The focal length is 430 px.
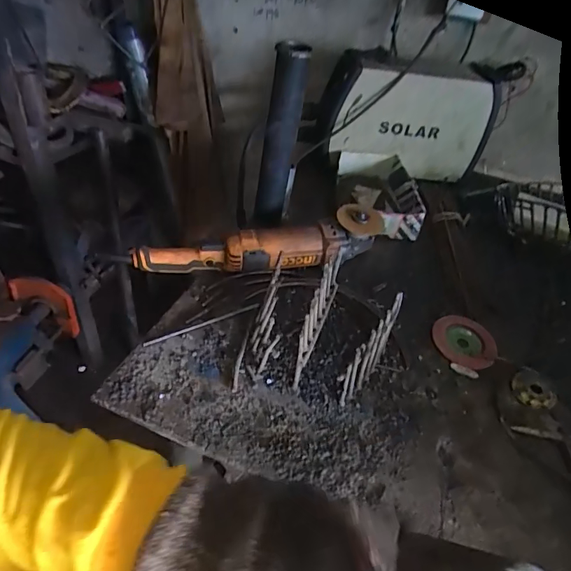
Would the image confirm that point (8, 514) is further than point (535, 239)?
No

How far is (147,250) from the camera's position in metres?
0.601

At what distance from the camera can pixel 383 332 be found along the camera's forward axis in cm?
52.8

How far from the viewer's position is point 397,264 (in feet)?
2.629

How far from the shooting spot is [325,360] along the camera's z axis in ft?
1.877

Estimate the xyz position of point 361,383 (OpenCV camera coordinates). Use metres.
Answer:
(0.096, 0.124, 0.545)

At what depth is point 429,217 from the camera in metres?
0.837

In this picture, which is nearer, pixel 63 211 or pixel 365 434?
pixel 365 434

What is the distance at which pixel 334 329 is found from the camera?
0.618m

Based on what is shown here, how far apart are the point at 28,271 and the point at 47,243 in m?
0.157

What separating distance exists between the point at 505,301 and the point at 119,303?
123.4 cm

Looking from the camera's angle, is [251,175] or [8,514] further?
[251,175]

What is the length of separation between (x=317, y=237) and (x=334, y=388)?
23.9 centimetres

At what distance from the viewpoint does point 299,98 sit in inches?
24.92

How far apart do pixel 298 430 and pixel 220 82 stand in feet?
4.106

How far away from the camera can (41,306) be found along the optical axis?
1.214 m

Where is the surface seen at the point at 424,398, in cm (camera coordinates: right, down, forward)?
(17.8, 14.5, 55.5)

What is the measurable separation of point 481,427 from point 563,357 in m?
0.202

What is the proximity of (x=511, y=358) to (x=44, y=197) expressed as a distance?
113.5cm

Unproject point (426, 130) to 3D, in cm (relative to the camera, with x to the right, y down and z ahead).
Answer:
(29.4, -32.3, 90.1)

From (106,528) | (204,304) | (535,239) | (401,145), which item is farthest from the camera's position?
(401,145)

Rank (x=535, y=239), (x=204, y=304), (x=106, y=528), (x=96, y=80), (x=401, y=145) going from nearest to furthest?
1. (x=106, y=528)
2. (x=204, y=304)
3. (x=535, y=239)
4. (x=401, y=145)
5. (x=96, y=80)

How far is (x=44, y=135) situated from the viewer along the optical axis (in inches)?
37.79
